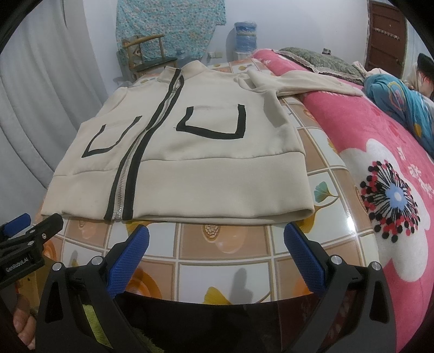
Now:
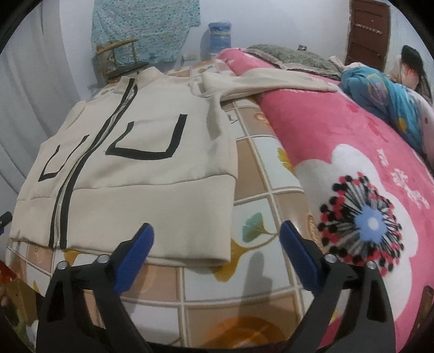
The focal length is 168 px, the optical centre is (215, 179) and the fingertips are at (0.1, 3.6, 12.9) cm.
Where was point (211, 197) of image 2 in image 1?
[292, 167]
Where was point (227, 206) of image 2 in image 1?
[305, 175]
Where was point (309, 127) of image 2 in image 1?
[347, 125]
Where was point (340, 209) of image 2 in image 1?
[374, 184]
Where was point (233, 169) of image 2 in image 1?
[302, 149]
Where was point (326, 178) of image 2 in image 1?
[363, 163]
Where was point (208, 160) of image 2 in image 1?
[282, 141]
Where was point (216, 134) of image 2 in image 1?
[282, 122]
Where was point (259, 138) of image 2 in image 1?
[312, 129]
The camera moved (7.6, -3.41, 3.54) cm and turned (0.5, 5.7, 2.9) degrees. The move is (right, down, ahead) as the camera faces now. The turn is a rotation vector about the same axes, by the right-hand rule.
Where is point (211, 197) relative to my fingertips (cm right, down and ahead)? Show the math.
In image 1: (292, 167)
Lens distortion: too large to triangulate
Depth ~ 15.8 cm
Right of the camera = (x - centre x) * depth / focal length = (211 - 215) * 15.8 / 168 = -0.4 cm
Down from the camera = (y - centre y) * depth / focal length = (197 - 179) * 15.8 / 168 = 1.7 cm
Offset = (right, down, depth) - fingertips = (-0.4, 1.7, 15.8) - (0.1, 3.6, 12.9) = (-0.5, -1.9, 2.9) cm
Between the fingers? no
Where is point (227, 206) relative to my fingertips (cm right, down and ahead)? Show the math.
In image 1: (305, 175)
Lens distortion: too large to triangulate
Depth ~ 15.1 cm
Right of the camera = (x - centre x) * depth / focal length = (227 - 215) * 15.1 / 168 = 1.1 cm
Down from the camera = (y - centre y) * depth / focal length = (206 - 179) * 15.1 / 168 = 2.4 cm
Offset = (right, down, depth) - fingertips = (1.1, 2.4, 15.1) - (0.1, 3.6, 12.9) = (1.0, -1.2, 2.2) cm
Between the fingers? no
